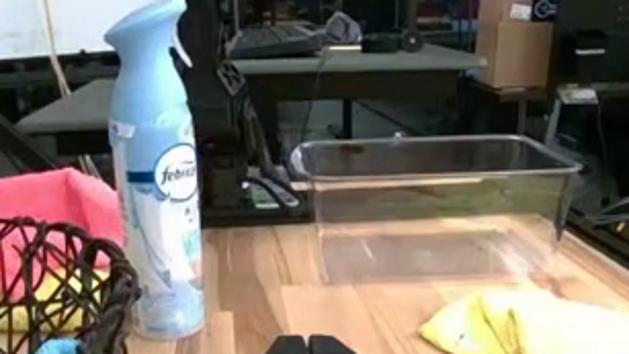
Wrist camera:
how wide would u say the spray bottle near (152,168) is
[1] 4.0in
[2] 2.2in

[2] 2.2in

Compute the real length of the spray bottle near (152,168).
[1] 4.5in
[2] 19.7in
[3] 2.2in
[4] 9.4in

[4] 9.4in

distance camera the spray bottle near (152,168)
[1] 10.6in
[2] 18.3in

[2] 18.3in

